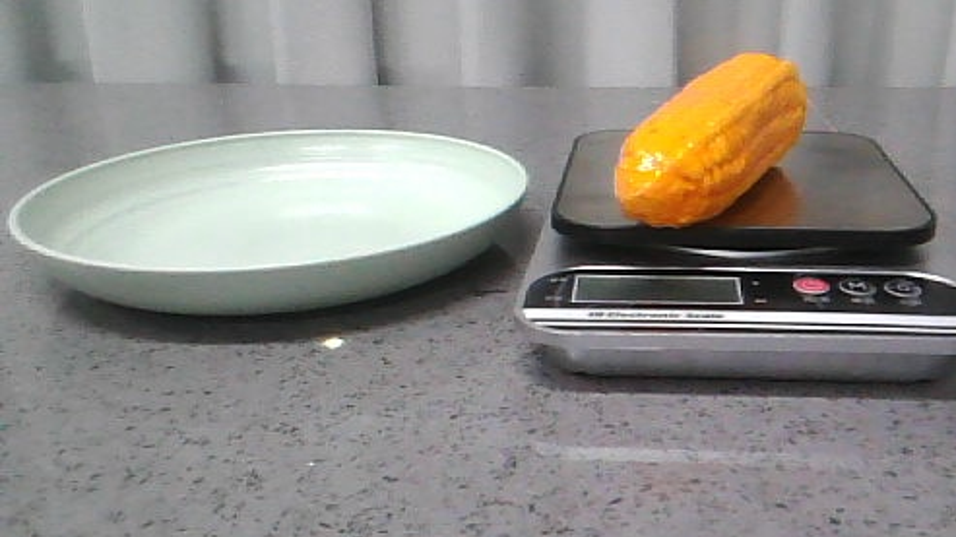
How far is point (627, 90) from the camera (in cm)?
76.8
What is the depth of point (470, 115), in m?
0.778
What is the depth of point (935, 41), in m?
0.803
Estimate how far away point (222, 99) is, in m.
0.819
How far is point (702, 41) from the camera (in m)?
0.825
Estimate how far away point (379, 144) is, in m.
0.482
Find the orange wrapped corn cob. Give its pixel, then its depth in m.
(710, 136), 0.310 m
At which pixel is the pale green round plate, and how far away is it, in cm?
(159, 227), 42.5 cm
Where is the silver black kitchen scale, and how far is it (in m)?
(745, 241), 0.323 m
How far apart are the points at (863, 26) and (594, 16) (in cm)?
22.7
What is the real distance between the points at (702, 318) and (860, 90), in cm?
59.4
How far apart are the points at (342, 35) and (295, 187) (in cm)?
32.6
